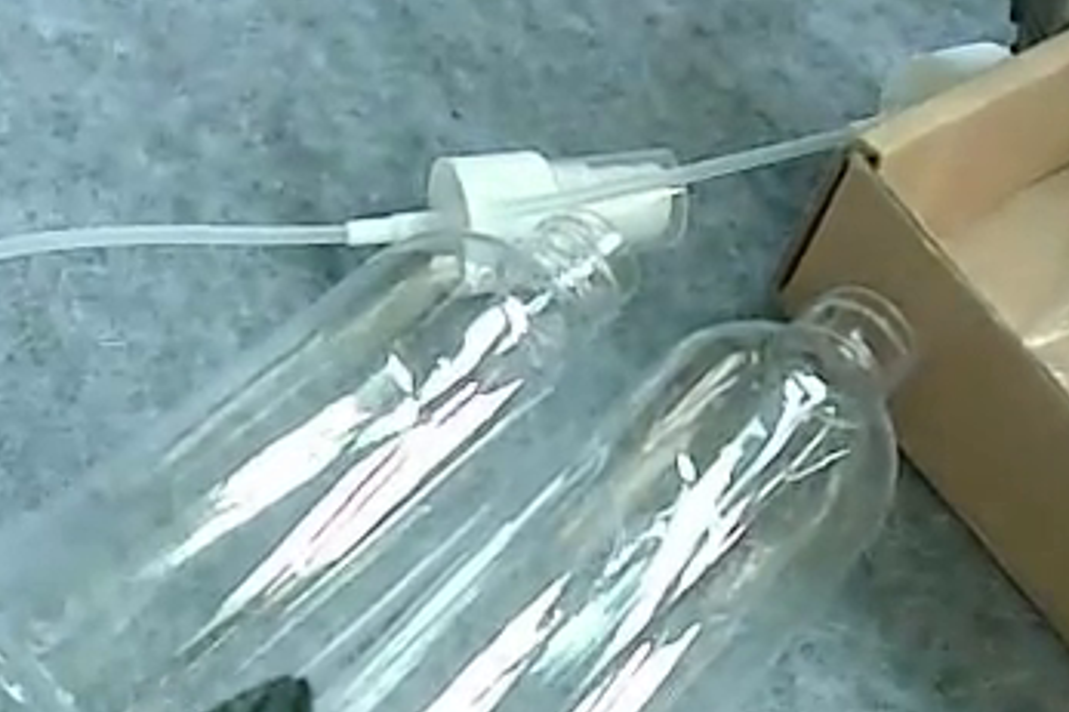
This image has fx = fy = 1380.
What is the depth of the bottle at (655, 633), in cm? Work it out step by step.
Actual size ≈ 4.6 cm
Endpoints: (512, 510), (739, 705)
Size in the image = √((739 − 512)² + (705 − 510)²) = 299 px
Depth = focal length × actual size ÷ size in the image = 1380 × 4.6 ÷ 299 = 21.2 cm
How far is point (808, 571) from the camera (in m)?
0.219
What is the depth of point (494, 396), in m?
0.230
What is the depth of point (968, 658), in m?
0.216
